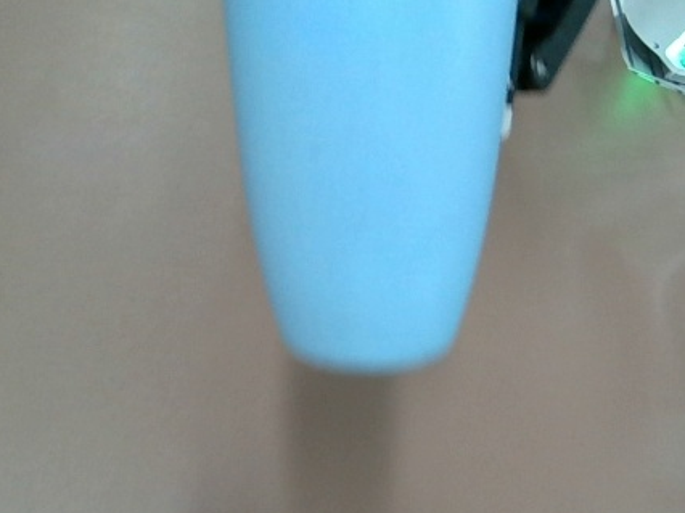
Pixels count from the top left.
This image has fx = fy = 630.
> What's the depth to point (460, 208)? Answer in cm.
Looks like 20.1 cm.
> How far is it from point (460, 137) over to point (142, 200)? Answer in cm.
Roughly 36.3 cm.
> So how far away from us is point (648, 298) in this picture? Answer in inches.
The depth is 24.4 in.
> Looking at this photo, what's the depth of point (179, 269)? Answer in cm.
Maybe 48.0 cm.
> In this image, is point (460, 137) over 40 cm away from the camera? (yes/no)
No
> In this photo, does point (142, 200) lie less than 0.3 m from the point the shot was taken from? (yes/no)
No
